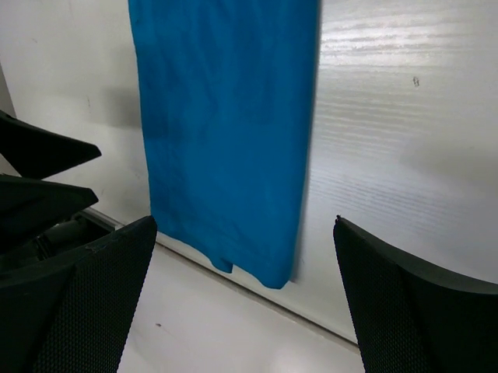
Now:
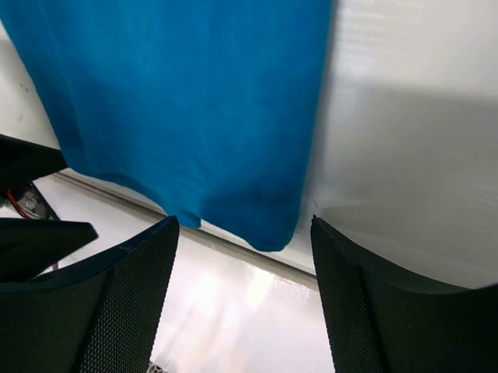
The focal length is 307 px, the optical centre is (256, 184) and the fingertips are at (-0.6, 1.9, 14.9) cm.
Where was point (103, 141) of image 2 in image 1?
[180, 210]
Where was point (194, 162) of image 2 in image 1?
[234, 228]
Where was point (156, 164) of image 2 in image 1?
[210, 227]
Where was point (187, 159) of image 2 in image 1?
[230, 225]
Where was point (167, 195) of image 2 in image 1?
[213, 248]
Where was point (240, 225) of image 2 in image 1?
[255, 266]
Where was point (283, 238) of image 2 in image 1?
[283, 277]
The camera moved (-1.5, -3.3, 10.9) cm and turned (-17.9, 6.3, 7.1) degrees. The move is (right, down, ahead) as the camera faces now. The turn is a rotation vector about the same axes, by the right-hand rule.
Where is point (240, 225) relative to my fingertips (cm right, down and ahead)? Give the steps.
Match in image 1: (255, 266)
Lens distortion: small
Without the rotation = (255, 266) rotated by (17.9, -6.3, -7.1) degrees = (226, 170)
Parallax in y = 170 - 225 = -55 px
Pixels from centre = 170 - 184 = -14 px
Depth = (focal length · move down - pixels from centre · move ahead) / parallax = (307 · (-3.3) - (-14) · 10.9) / (-55) = (-1013.1 - (-152.6)) / (-55) = -860.5 / (-55) = 15.6 cm
Right of the camera = (x - centre x) · depth / focal length = (240 - 256) · 15.6 / 307 = -0.8 cm
Down from the camera = (y - centre y) · depth / focal length = (225 - 184) · 15.6 / 307 = 2.1 cm
Offset = (right, down, depth) - fingertips = (-0.8, 2.1, 15.6) - (-0.6, 1.9, 14.9) = (-0.2, 0.2, 0.7) cm
Between the fingers? yes
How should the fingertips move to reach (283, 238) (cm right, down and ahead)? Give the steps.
Match in image 1: (283, 277)
Lens distortion: small
Without the rotation = (283, 277) rotated by (17.9, -6.3, -7.1) degrees = (254, 177)
Parallax in y = 177 - 238 = -61 px
Pixels from centre = 177 - 184 = -7 px
Depth = (focal length · move down - pixels from centre · move ahead) / parallax = (307 · (-3.3) - (-7) · 10.9) / (-61) = (-1013.1 - (-76.3)) / (-61) = -936.8 / (-61) = 15.4 cm
Right of the camera = (x - centre x) · depth / focal length = (283 - 256) · 15.4 / 307 = 1.4 cm
Down from the camera = (y - centre y) · depth / focal length = (238 - 184) · 15.4 / 307 = 2.7 cm
Offset = (right, down, depth) - fingertips = (1.4, 2.7, 15.4) - (-0.6, 1.9, 14.9) = (2.0, 0.8, 0.5) cm
Between the fingers? yes
